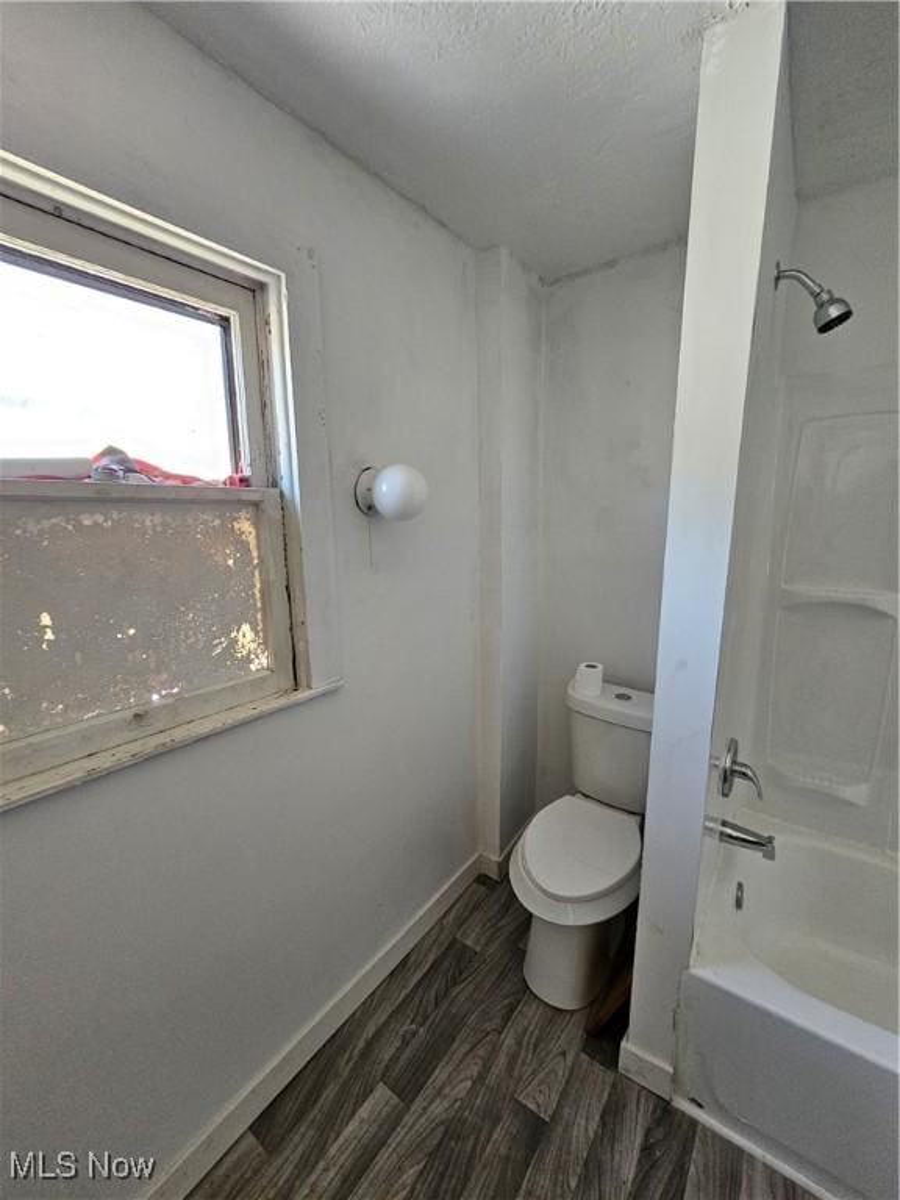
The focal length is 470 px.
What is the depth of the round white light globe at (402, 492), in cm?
116.1
